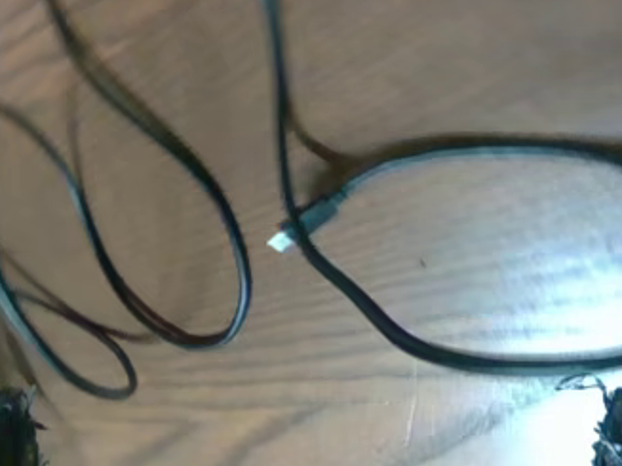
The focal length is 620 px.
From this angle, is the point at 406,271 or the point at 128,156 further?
the point at 128,156

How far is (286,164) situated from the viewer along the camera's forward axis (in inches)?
9.50

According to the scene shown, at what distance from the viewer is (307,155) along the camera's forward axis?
0.235 m

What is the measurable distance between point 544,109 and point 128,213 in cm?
19.6

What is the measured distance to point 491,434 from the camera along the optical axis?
0.746ft

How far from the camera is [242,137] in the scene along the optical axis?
0.815 feet

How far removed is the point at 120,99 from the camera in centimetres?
27.9

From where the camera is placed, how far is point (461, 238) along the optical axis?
212mm

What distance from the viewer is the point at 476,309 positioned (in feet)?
0.711

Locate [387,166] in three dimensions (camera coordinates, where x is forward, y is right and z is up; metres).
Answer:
(0.219, 0.027, 0.024)

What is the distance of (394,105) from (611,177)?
0.072 m

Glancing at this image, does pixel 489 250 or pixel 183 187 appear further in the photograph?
pixel 183 187

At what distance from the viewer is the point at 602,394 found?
20.1cm

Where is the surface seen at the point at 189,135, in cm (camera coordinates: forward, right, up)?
(26.3, -5.2, 4.2)

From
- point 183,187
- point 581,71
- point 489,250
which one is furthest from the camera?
point 183,187

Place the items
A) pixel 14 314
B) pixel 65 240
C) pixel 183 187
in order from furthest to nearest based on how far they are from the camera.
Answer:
pixel 14 314
pixel 65 240
pixel 183 187

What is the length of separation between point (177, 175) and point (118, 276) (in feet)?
0.245

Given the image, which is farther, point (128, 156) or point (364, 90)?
point (128, 156)

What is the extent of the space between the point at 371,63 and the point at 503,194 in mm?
62

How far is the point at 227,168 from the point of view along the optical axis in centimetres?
25.7

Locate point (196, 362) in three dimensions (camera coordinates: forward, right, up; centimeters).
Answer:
(30.2, -5.6, -6.3)

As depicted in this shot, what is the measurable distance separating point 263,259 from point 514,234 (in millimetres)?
105

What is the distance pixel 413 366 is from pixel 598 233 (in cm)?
8.5
